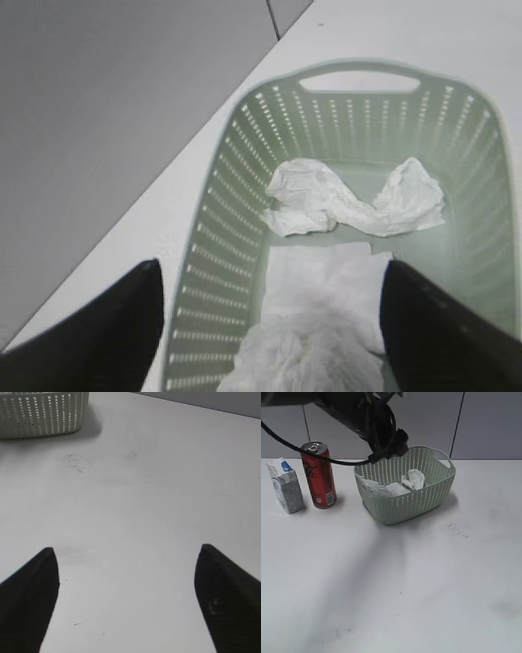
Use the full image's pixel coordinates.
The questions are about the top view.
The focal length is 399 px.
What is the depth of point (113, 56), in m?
0.285
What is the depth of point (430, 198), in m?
0.274
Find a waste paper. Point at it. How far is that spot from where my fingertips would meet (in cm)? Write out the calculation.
Where the fingertips would meet: at (270, 292), depth ≈ 12.0 cm
Waste paper: at (342, 204), depth ≈ 29.0 cm
Ahead = object depth - fingertip depth = 29.0 - 12.0 = 17.0 cm
Right of the fingertips ≈ 5.5 cm
Down from the fingertips ≈ -1.8 cm
Total distance = sqrt(ahead^2 + right^2 + down^2) = sqrt(17.0^2 + 5.5^2 + (-1.8)^2) = 18.0 cm
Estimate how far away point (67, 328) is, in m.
0.081
